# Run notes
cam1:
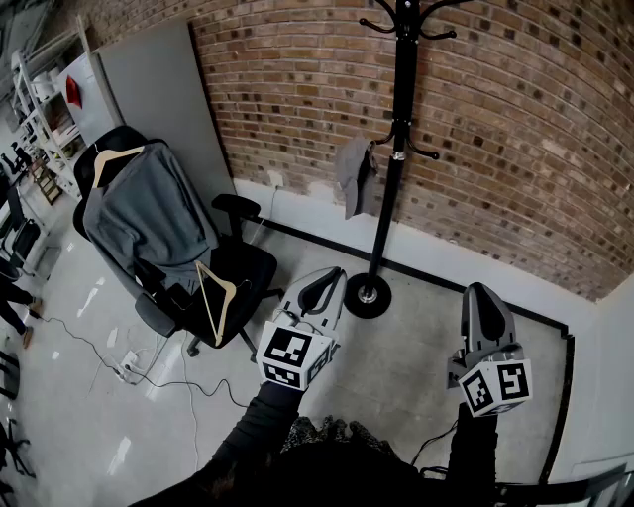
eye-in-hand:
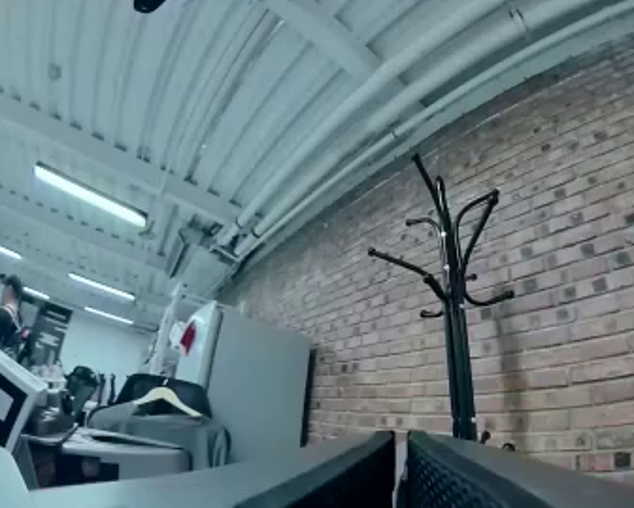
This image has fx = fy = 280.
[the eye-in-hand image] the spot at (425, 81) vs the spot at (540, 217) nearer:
the spot at (540, 217)
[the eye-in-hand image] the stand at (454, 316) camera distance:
55.7 cm
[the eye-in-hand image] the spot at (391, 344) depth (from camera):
109.5 cm
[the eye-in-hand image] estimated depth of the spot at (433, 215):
119.3 cm
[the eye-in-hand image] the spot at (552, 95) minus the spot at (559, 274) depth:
24.7 cm
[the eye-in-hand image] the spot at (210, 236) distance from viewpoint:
319.1 cm
